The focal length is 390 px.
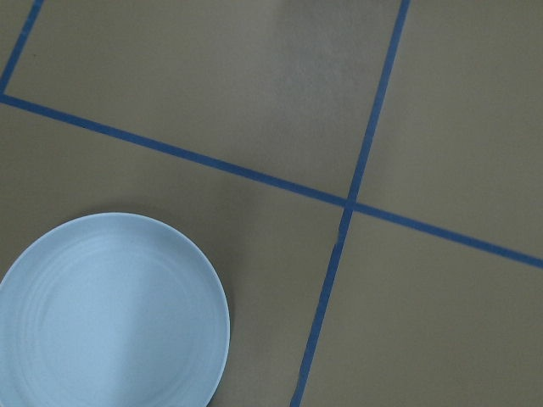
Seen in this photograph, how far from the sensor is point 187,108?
438 mm

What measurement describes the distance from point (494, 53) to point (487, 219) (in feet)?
0.654

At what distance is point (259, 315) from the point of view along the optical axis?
1.356 feet

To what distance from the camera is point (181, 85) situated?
0.440 meters

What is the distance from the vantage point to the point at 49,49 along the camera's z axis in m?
0.438

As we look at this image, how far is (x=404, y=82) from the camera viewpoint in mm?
454

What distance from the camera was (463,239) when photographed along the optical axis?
43.3cm

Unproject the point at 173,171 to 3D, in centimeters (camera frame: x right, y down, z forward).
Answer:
(-10.8, -3.3, 42.8)

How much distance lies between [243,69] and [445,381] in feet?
1.323

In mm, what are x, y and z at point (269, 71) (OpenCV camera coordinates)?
(-4, -149, 447)

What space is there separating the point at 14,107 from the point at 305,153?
12.69 inches

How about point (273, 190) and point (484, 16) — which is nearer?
point (273, 190)

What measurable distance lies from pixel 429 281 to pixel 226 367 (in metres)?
0.234

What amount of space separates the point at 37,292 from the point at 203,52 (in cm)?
31.0

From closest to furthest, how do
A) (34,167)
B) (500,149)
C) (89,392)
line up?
(89,392) → (34,167) → (500,149)

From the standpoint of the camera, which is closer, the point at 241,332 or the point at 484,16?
the point at 241,332

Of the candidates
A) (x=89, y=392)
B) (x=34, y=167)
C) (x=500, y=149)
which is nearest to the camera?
(x=89, y=392)

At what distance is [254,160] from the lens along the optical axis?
43.4cm

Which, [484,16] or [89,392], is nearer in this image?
[89,392]

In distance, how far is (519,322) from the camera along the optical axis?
16.69 inches

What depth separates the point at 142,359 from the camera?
40.0 centimetres

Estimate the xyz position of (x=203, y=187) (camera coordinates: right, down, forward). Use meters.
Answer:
(-0.076, -0.016, 0.427)
